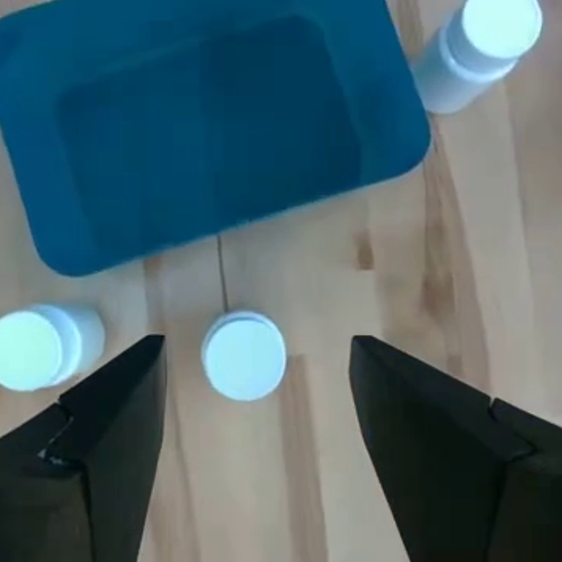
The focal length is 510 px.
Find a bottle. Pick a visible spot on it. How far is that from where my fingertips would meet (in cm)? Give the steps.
Where the fingertips would meet: at (269, 363), depth ~ 10.9 cm
Bottle: at (477, 48), depth ~ 22.6 cm
Ahead = object depth - fingertip depth = 22.6 - 10.9 = 11.7 cm
Right of the fingertips ~ 10.4 cm
Down from the fingertips ~ -12.0 cm
Total distance = sqrt(ahead**2 + right**2 + down**2) = sqrt(11.7**2 + 10.4**2 + (-12.0)**2) = 19.7 cm
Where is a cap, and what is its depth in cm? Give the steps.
Location: (243, 343)
Opposite edges: (244, 312), (244, 400)
Size in pixels = 400 - 312 = 88 px
Physical size ~ 3.8 cm
Distance from the camera = focal length * physical size / size in pixels = 510 * 3.8 / 88 = 22.0 cm
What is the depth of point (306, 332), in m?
0.295
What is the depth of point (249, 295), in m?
0.296
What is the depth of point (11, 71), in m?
0.250
